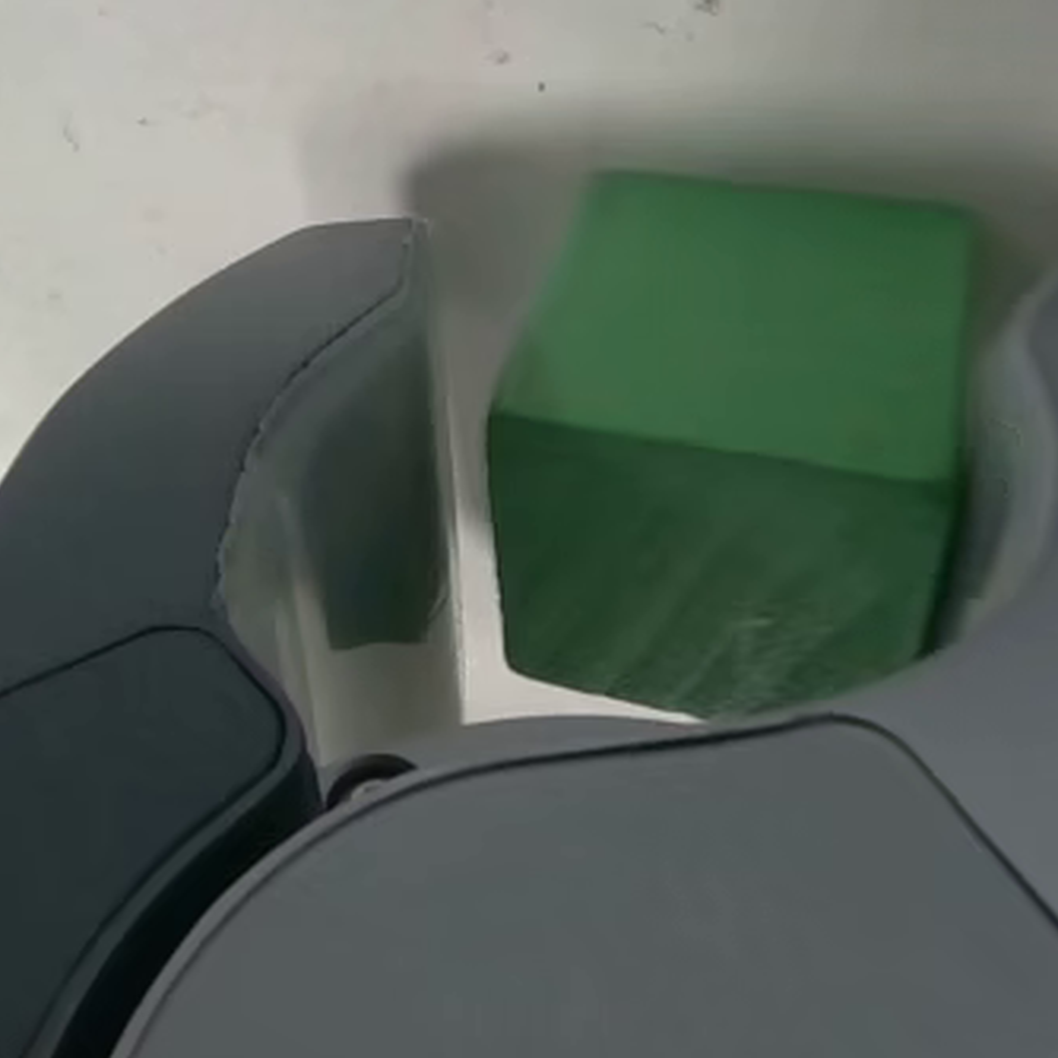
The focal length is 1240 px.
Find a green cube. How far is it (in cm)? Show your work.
Pixel: (726, 410)
Edge pixels: (489, 426), (958, 473)
Apparent size = sqrt((958 - 489)**2 + (473 - 426)**2) = 471 px
Physical size ~ 3.9 cm
Distance = focal length * physical size / apparent size = 1240 * 3.9 / 471 = 10.3 cm
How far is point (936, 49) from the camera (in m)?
0.116
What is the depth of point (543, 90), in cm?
13.3
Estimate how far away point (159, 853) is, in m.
0.063
